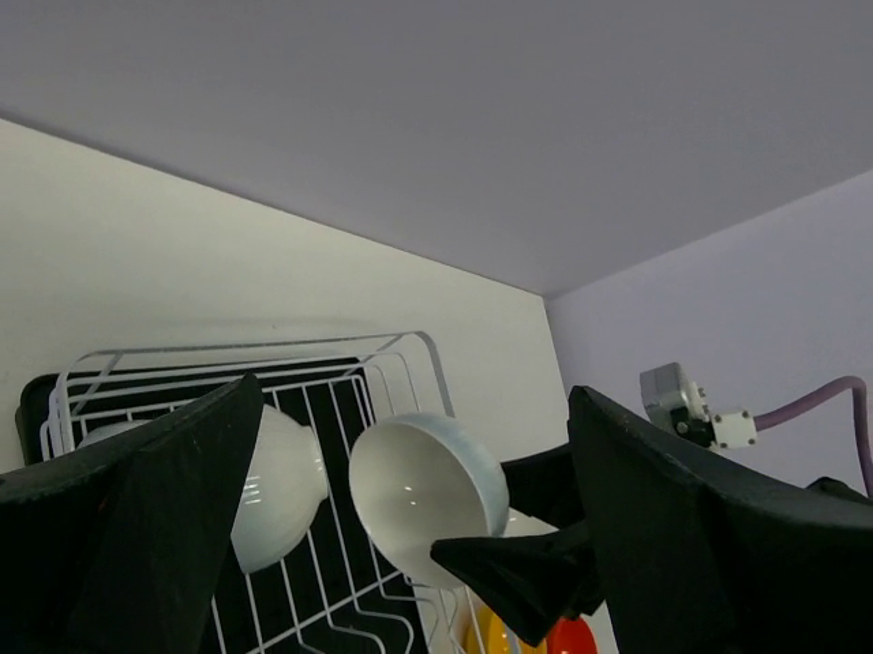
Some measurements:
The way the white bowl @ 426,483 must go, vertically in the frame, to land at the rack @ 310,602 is down.
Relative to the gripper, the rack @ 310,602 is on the left.
